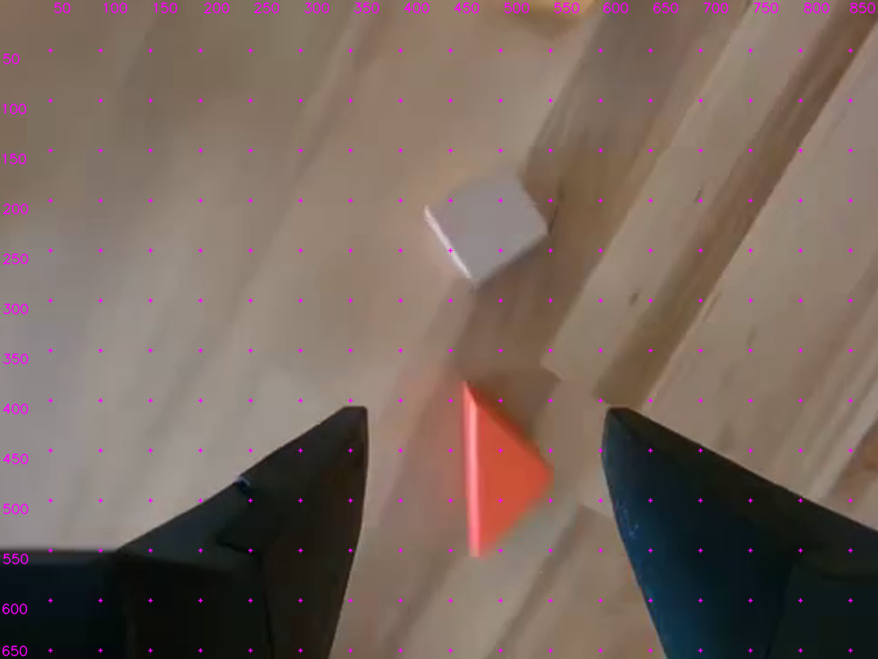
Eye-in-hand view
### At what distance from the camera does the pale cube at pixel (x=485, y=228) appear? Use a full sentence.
The scene depth at the pale cube at pixel (x=485, y=228) is 18.6 cm.

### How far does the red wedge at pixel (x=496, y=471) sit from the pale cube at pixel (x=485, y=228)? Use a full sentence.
The segment joining the pale cube at pixel (x=485, y=228) and the red wedge at pixel (x=496, y=471) has a length of 8.4 cm.

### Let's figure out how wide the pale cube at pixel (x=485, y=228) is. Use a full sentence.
Side to side, the width of the pale cube at pixel (x=485, y=228) is about 3.0 cm.

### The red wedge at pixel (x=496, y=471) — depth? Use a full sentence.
The depth of the red wedge at pixel (x=496, y=471) is 20.8 cm.

